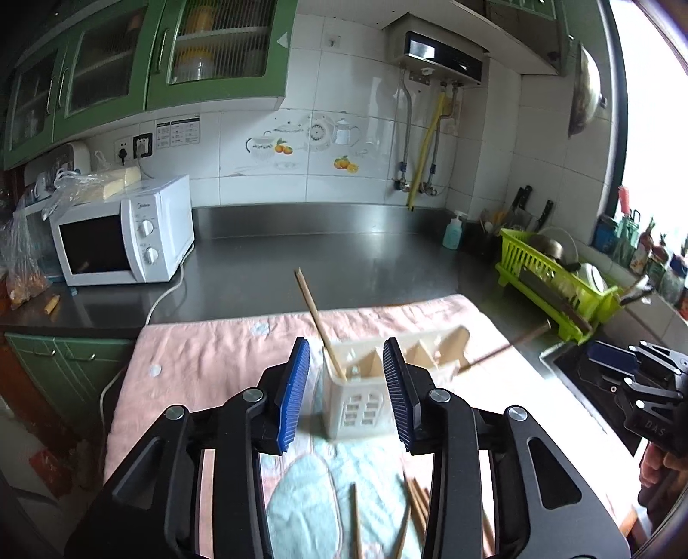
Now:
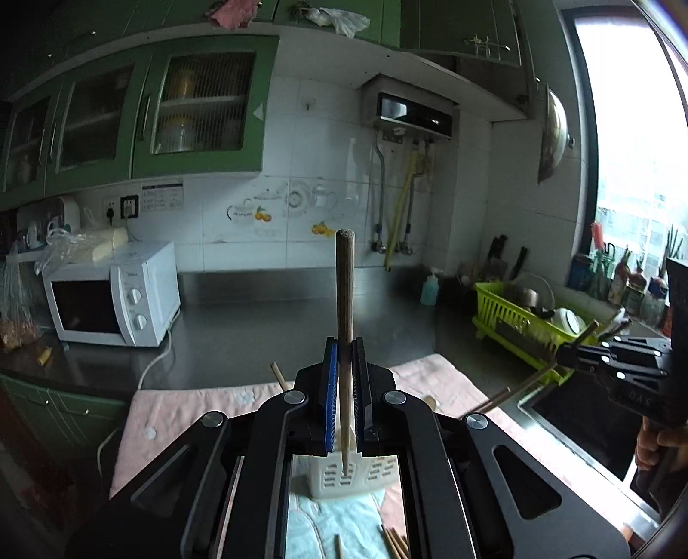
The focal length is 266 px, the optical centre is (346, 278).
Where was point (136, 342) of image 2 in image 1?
[147, 277]
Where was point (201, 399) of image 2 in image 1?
[212, 331]
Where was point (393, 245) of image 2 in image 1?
[417, 185]
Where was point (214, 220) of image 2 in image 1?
[232, 153]
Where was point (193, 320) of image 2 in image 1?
[207, 254]
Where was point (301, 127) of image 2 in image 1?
[325, 61]
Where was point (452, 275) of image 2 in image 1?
[475, 220]
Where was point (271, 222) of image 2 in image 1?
[292, 155]
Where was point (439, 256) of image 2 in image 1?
[464, 200]
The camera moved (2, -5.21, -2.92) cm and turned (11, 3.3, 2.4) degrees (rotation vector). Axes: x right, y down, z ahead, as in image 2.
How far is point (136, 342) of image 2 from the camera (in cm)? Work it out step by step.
Match in image 1: (147, 277)
Lens distortion: too large to triangulate
Estimated depth ≈ 55.7 cm
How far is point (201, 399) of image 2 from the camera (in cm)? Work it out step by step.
Match in image 1: (212, 331)
Lens distortion: too large to triangulate
Estimated depth ≈ 45.6 cm
